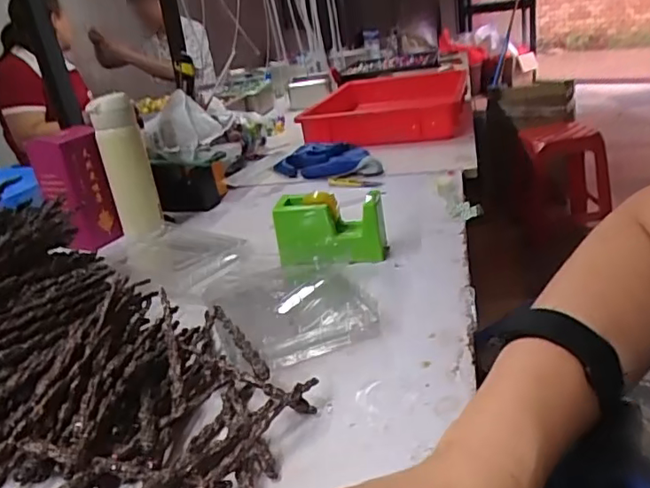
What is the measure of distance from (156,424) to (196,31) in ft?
6.43

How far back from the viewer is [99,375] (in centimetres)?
45.0

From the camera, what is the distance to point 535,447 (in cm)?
26.5

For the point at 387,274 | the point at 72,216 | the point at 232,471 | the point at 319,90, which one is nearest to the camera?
the point at 232,471

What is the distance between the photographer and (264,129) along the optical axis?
1322 millimetres

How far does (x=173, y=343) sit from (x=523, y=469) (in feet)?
1.08

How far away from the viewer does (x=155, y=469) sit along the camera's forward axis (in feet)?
1.27

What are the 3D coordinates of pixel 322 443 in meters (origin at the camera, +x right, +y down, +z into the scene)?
(-0.002, 0.143, 0.402)

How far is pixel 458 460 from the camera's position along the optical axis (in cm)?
26.2

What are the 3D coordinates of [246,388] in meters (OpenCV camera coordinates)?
(-0.066, 0.121, 0.471)

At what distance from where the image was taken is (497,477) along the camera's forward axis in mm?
252

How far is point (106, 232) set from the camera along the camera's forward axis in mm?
843

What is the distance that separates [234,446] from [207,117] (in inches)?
32.42

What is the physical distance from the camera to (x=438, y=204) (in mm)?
902

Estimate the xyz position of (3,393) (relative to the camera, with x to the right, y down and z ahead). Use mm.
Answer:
(-245, 114, 434)

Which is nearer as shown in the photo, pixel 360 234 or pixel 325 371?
pixel 325 371

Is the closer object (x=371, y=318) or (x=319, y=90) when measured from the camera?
(x=371, y=318)

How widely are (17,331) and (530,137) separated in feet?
7.22

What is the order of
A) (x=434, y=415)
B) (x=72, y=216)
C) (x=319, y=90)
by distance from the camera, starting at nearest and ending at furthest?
(x=434, y=415) → (x=72, y=216) → (x=319, y=90)

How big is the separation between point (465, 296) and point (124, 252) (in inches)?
20.15

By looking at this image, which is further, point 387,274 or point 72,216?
point 72,216

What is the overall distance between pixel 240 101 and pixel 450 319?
51.08 inches

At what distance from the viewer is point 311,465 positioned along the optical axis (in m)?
0.39
